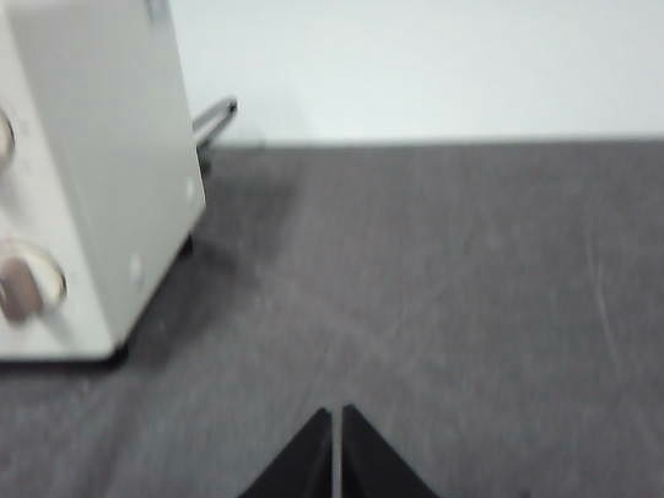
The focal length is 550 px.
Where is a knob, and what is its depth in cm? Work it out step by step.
Pixel: (25, 279)
Opposite edges: (7, 242), (43, 313)
Size in the image = sqrt((43 - 7)**2 + (313 - 242)**2) = 80 px
Real size ~ 3.8 cm
Distance = focal length * real size / size in the image = 550 * 3.8 / 80 = 26.1 cm
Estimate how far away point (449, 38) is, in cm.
61.5
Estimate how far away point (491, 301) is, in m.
0.378
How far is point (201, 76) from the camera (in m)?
0.656
